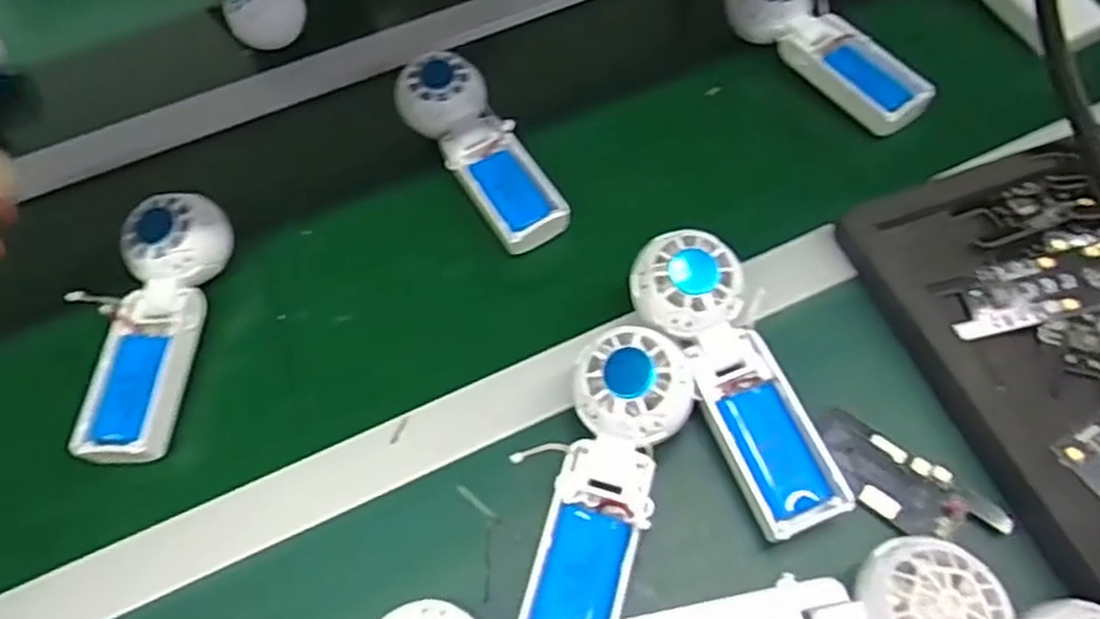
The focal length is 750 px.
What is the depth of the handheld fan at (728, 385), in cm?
42.2
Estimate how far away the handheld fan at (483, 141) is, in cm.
54.7
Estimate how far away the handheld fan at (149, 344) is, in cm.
48.8
